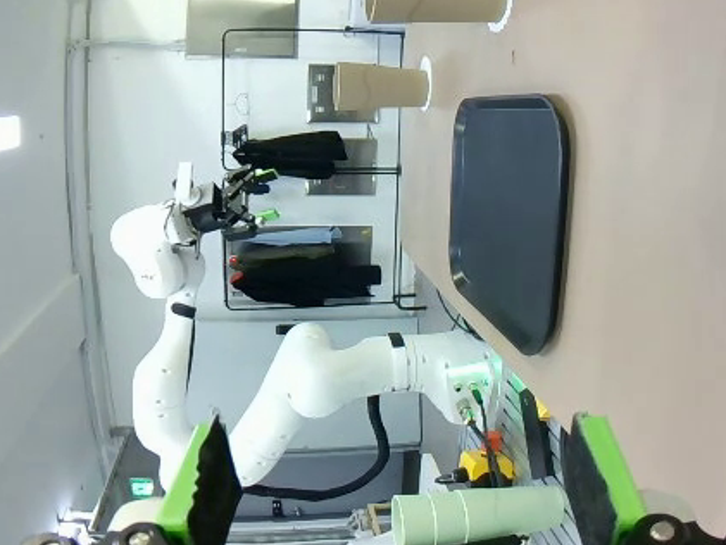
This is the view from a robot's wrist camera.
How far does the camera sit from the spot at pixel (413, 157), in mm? Depth: 1183mm.
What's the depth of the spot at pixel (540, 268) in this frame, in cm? Roughly 60.7cm from the viewpoint.
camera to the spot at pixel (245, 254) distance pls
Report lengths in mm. Close to 4233mm.
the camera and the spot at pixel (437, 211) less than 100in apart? yes
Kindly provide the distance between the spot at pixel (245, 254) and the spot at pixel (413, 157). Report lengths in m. roughly 3.182m
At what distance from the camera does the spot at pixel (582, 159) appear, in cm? Depth: 52.1cm.
